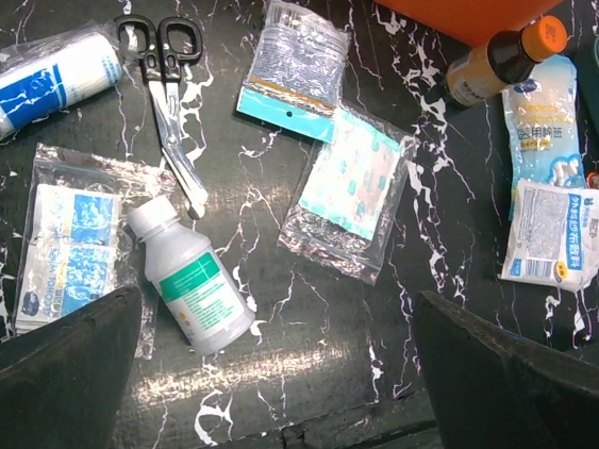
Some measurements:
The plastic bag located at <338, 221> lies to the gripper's right.
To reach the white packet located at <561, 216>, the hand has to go right.
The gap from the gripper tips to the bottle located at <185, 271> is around 0.137m.
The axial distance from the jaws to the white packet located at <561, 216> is 0.205m.
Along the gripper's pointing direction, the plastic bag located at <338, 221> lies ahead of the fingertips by 0.164m.
